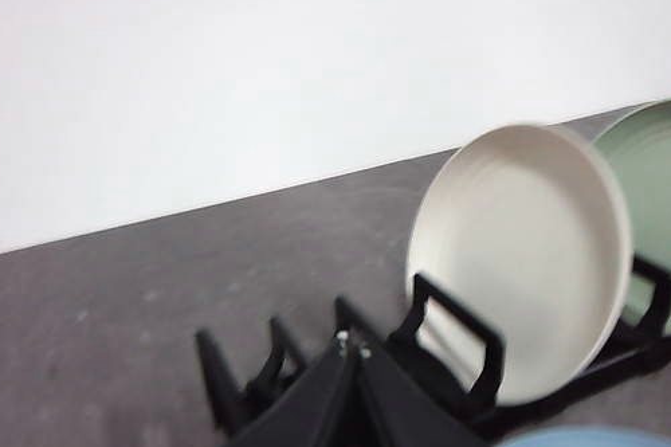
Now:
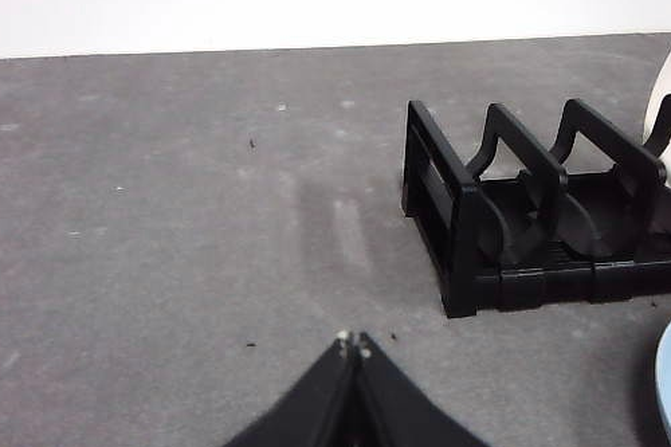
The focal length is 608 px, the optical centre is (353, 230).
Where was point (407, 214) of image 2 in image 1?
[216, 426]
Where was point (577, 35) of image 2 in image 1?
[359, 169]
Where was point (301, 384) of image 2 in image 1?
on the gripper
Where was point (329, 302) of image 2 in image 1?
out of view
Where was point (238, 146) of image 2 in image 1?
[38, 379]
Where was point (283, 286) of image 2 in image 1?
out of view
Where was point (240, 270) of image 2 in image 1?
out of view
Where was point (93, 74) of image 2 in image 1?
out of view
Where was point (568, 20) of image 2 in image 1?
[348, 159]
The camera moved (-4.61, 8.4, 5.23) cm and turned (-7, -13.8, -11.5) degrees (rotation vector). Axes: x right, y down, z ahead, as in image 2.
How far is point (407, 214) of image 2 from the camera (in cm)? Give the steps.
Match in image 1: (216, 426)
Lens distortion: small
With the camera's turn undone = (216, 426) rotated by (7, 13.8, 11.5) degrees = (339, 327)
Shift in y = 327 - 214 = 113 px
Pixels from centre = 327 - 230 = 97 px
Depth = (focal length · move down - pixels from centre · move ahead) / shift = (608 · 8.4 - 97 · 5.23) / 113 = (5107.2 - 507.31) / 113 = 4599.89 / 113 = 40.7 cm
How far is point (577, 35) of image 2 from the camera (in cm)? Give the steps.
Match in image 1: (359, 169)
Lens distortion: small
With the camera's turn undone = (359, 169) rotated by (7, 13.8, 11.5) degrees = (530, 107)
Shift in y = 107 - 35 = 72 px
Pixels from centre = 107 - 230 = -123 px
Depth = (focal length · move down - pixels from centre · move ahead) / shift = (608 · 8.4 - (-123) · 5.23) / 72 = (5107.2 - (-643.29)) / 72 = 5750.49 / 72 = 79.9 cm
